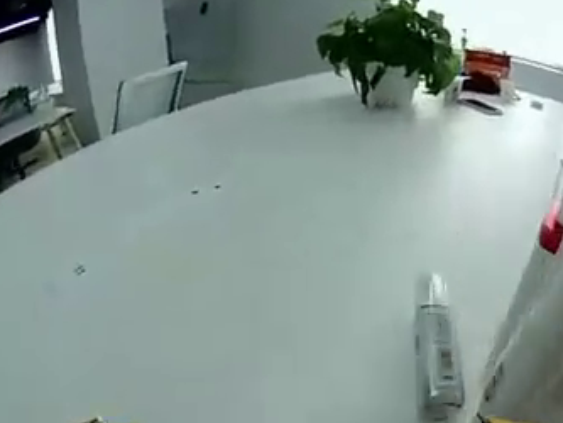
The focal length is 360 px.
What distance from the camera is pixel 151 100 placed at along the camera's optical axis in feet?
3.80

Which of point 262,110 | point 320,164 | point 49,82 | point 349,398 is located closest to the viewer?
point 349,398

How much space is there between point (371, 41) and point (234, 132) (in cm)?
41.0

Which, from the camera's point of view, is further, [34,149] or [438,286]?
[34,149]

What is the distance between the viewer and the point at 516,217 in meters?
0.40

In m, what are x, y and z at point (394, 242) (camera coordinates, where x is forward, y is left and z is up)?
(0.367, -0.121, -0.032)

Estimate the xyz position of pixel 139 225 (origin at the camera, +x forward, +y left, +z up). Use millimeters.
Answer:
(453, 190, -14)

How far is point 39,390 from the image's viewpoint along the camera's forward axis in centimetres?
22.8

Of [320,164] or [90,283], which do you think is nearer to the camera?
[90,283]

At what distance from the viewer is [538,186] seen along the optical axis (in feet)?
1.57

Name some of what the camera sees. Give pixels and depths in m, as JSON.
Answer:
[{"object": "table", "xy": [188, 251], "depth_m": 0.387}, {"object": "small bottle", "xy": [438, 349], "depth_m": 0.206}]

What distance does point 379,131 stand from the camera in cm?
72.4

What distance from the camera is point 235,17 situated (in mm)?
2818

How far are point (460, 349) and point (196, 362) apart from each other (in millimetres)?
207

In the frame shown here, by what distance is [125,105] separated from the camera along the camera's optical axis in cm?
99.9

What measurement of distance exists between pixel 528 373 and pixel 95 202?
607 mm

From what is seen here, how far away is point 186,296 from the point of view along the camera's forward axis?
0.32 m

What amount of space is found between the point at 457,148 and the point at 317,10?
225.0 centimetres
